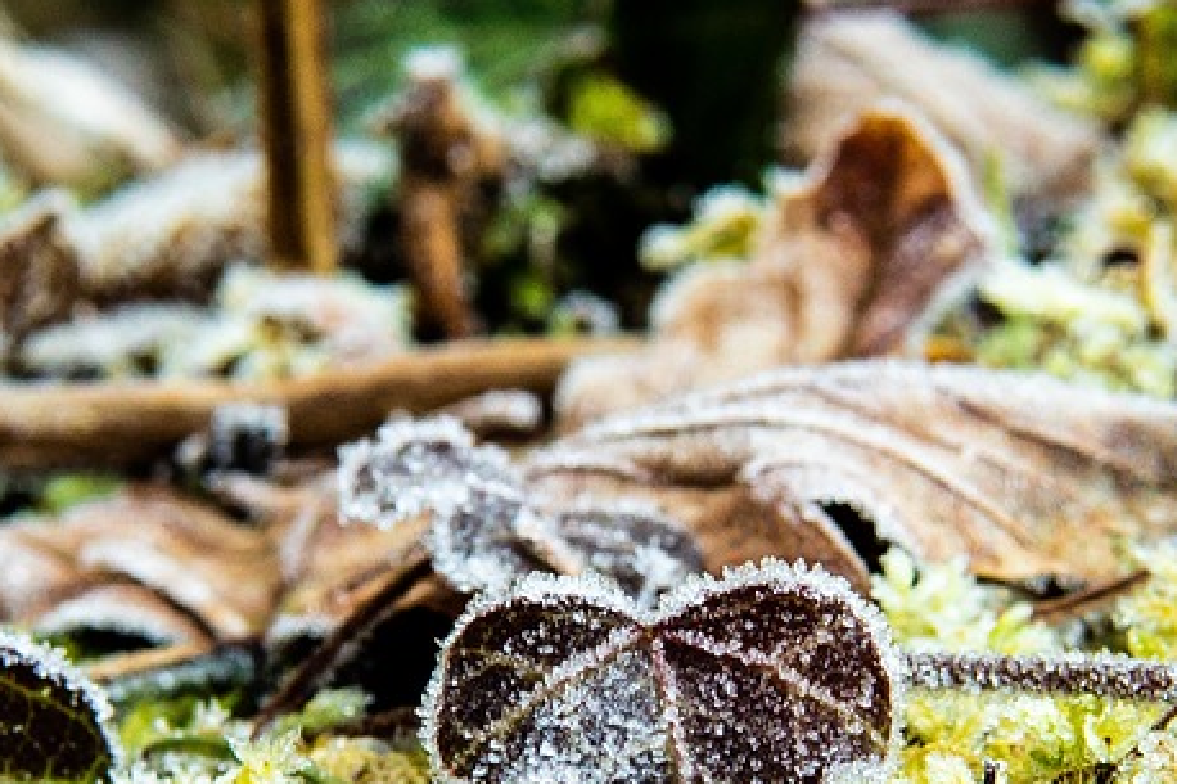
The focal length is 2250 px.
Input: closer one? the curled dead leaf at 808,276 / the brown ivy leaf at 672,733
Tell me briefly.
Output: The brown ivy leaf, it seems.
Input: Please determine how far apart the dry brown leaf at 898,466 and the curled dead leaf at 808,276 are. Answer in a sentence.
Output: My estimate is 3.1 cm.
